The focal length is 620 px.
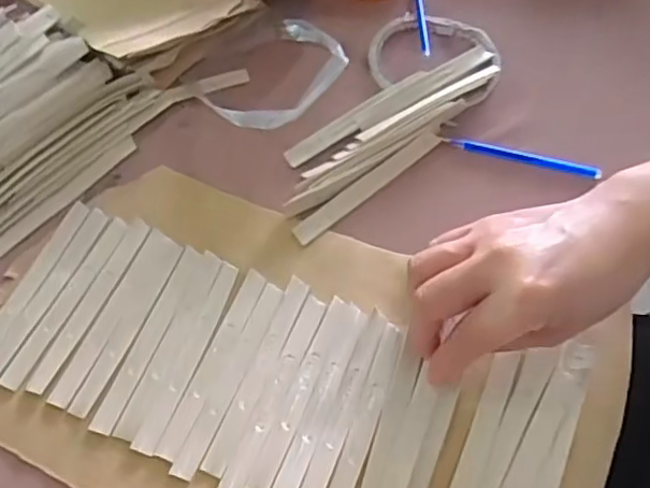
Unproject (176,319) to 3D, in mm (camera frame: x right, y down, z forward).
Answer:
(-87, 45, 366)

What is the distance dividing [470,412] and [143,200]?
238 millimetres

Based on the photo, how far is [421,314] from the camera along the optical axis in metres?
0.317

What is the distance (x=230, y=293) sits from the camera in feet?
1.220

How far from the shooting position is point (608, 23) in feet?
1.557

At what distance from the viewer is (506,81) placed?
43.7 centimetres

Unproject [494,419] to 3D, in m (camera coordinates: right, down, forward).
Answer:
(0.092, 0.095, 0.337)

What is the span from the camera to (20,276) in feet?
1.247

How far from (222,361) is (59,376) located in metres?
0.092

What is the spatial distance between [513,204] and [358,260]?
0.354ft

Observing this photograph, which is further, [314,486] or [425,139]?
[425,139]

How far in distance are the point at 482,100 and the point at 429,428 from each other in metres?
0.226

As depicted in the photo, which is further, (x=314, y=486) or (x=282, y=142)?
(x=282, y=142)

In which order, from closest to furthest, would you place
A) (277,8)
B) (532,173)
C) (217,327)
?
(217,327), (532,173), (277,8)

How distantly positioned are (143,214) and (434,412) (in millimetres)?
215

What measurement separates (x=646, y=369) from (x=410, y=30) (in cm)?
30.6

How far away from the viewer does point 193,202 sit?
0.398 meters

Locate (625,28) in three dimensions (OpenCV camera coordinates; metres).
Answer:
(0.227, -0.163, 0.469)

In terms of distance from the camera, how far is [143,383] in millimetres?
348

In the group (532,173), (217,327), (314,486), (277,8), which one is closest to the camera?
(314,486)

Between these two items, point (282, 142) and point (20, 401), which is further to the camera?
point (282, 142)

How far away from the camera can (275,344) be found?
0.357 meters

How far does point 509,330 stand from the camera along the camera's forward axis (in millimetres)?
300
